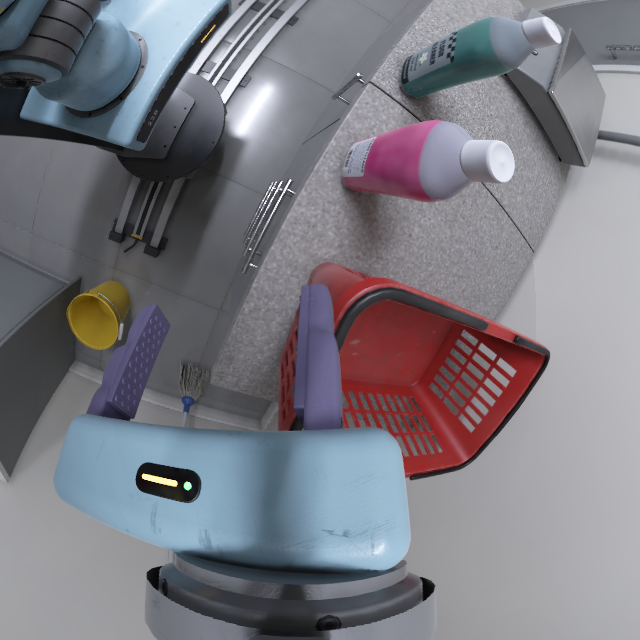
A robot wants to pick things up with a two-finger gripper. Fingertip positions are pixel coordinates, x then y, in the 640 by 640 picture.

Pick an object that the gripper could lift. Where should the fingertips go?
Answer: [[476, 18], [497, 80]]

